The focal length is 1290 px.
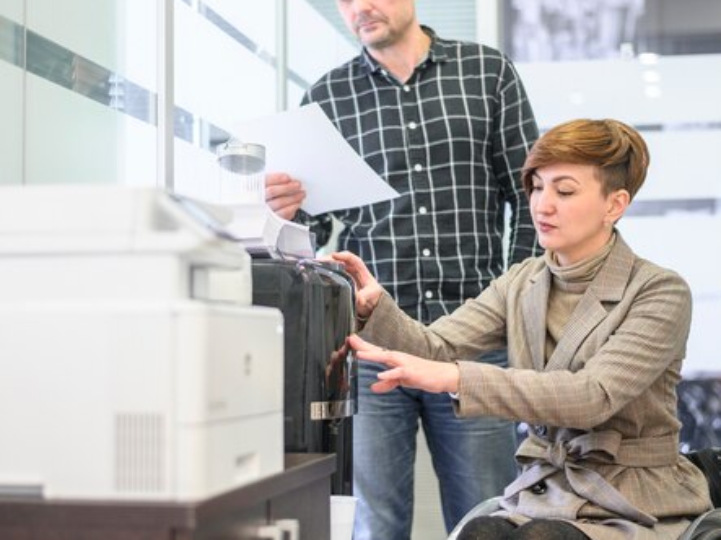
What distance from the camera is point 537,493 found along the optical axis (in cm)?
221

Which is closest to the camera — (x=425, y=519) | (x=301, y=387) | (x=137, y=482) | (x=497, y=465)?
(x=137, y=482)

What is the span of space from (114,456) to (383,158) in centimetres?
164

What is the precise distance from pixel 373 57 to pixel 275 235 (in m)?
1.06

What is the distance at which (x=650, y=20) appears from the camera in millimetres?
4274

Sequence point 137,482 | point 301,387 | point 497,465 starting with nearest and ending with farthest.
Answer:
point 137,482, point 301,387, point 497,465

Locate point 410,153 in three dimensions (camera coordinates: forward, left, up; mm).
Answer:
(2910, -114, 263)

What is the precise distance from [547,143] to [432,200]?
67cm

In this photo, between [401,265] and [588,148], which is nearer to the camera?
[588,148]

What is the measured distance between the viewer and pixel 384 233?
2903 millimetres

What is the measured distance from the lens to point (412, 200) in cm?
289

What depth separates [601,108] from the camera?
4.30m

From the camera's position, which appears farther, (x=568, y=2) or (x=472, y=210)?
(x=568, y=2)

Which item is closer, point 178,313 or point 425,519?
point 178,313

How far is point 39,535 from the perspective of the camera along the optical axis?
137 cm

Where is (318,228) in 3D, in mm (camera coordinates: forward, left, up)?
(2882, 95, 93)

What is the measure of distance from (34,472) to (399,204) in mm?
1607

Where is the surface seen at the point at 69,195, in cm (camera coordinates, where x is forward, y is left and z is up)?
(142, 32, 8)

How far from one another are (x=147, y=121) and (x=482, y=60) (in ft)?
2.59

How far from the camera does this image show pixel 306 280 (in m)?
2.03

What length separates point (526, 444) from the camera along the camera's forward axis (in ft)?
7.39

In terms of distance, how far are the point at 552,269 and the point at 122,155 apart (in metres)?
0.88

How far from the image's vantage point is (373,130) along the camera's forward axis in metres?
2.96
